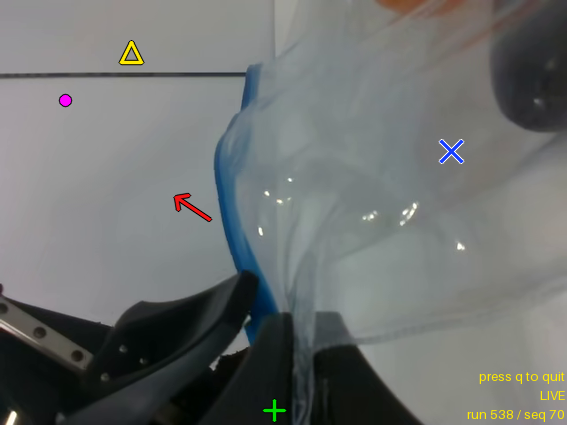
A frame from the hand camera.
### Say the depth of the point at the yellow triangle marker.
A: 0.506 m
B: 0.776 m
A

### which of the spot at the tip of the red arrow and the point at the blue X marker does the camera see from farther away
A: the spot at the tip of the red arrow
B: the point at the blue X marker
A

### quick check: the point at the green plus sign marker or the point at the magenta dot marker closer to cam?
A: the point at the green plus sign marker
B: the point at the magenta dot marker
A

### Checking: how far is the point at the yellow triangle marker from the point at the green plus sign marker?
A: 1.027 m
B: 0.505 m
B

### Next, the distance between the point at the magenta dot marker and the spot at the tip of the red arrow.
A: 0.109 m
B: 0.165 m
B

